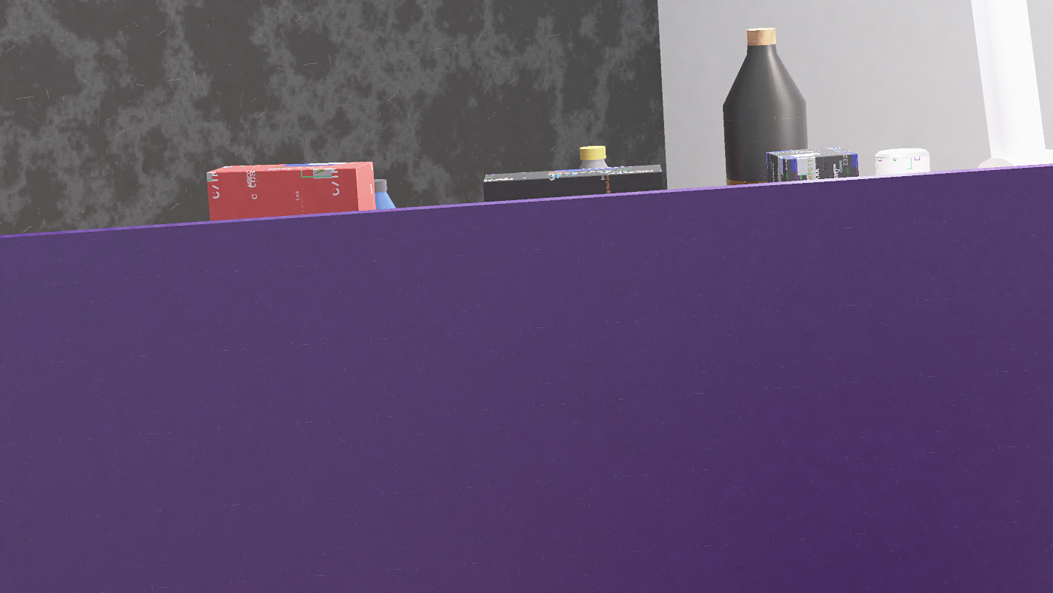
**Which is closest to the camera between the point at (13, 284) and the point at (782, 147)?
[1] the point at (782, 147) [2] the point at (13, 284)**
2

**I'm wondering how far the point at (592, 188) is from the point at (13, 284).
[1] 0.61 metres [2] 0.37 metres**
1

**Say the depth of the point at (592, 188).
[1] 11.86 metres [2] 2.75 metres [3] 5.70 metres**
2

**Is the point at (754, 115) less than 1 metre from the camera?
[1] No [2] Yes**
1

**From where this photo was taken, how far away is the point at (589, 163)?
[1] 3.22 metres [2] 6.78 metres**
1

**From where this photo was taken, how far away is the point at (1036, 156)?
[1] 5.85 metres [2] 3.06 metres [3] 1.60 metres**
2

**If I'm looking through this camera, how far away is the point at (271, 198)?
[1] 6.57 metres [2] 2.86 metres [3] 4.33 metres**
2

